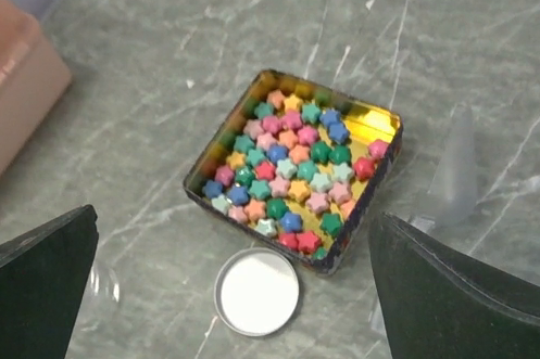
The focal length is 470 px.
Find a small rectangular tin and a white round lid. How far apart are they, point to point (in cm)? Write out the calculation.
Small rectangular tin: pixel (372, 123), depth ≈ 49.9 cm
White round lid: pixel (256, 289), depth ≈ 47.0 cm
Offset in the image plane ≈ 20.8 cm
Depth offset = 49.9 - 47.0 = 2.9 cm
Distance = √(offset in the image plane² + depth offset²) = √(20.8² + 2.9²) = 21.0 cm
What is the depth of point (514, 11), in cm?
53.6
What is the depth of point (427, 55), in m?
0.54
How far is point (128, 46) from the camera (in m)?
0.69
